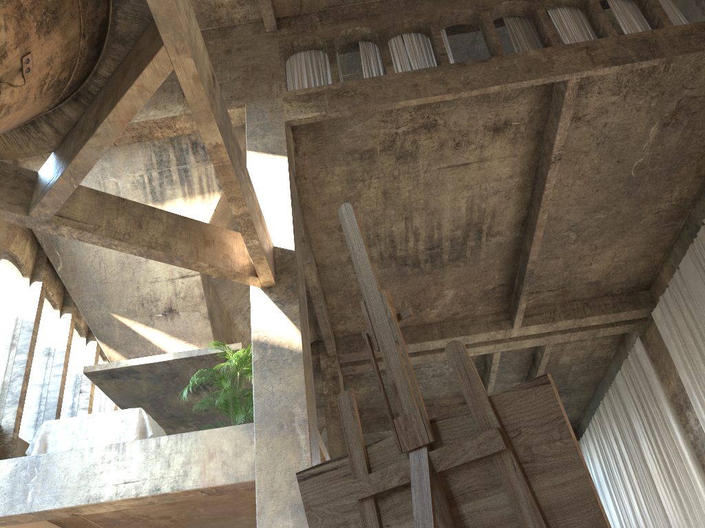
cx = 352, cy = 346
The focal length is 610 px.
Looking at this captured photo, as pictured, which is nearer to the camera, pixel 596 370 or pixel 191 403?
pixel 191 403

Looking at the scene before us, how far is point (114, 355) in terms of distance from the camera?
10345mm

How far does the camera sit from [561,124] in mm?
9908

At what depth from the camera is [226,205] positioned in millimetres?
10223

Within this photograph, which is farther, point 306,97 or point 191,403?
point 191,403

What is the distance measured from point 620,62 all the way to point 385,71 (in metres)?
3.57

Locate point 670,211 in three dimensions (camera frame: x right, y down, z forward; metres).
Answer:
(6.79, -2.87, 12.93)

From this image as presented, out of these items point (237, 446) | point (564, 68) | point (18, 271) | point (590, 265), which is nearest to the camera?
point (237, 446)

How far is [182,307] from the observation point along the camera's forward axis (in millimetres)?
10238

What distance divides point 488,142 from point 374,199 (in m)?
2.34

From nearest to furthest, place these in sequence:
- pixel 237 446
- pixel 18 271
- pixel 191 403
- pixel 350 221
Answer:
pixel 350 221
pixel 237 446
pixel 191 403
pixel 18 271

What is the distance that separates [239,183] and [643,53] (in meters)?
6.85

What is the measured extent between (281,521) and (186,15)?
15.4ft

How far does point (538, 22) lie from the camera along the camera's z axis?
9.93 m

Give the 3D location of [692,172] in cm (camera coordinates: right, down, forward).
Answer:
(674, -343, 1200)

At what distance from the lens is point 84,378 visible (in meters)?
11.3

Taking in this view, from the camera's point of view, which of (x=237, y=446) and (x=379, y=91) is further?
(x=379, y=91)

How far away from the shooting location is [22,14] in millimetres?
4262

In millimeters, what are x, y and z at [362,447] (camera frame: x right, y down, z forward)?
(24, 242, 1443)

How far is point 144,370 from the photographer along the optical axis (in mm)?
9969

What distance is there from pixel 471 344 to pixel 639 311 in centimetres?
426

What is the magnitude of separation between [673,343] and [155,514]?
12.0 m

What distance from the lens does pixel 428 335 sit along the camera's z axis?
1552 centimetres
